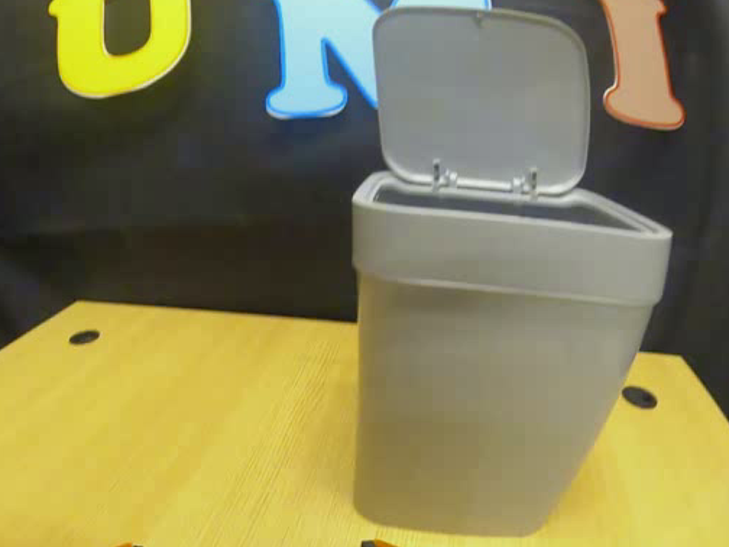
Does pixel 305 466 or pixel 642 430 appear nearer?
pixel 305 466

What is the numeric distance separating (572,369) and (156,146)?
2.106ft

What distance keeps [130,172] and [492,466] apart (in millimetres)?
670

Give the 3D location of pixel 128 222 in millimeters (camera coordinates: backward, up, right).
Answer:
(-678, 109, -378)

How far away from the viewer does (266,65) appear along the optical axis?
579mm

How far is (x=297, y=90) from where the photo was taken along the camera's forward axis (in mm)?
586

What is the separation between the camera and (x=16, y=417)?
0.41 meters

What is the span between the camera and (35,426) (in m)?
0.40

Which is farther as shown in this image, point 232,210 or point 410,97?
point 232,210

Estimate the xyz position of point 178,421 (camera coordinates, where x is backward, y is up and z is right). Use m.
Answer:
(-0.445, -0.182, -0.200)

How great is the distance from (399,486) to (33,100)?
2.741 feet

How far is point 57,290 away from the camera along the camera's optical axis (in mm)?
679

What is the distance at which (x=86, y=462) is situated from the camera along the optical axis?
358 mm

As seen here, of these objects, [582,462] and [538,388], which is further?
[582,462]

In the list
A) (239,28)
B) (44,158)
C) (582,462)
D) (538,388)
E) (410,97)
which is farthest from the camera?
(44,158)

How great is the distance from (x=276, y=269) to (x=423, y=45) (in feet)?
1.45

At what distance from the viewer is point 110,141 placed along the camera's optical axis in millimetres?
628

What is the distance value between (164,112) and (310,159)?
0.24m

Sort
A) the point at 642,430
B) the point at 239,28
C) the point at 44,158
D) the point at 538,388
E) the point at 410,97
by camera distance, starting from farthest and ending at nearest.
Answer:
the point at 44,158, the point at 239,28, the point at 642,430, the point at 410,97, the point at 538,388

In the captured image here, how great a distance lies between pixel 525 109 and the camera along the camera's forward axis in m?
0.38

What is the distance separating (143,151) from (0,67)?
1.209 feet

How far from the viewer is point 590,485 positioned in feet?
1.23

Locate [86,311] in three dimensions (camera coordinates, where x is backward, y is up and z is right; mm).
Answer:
(-721, -64, -502)
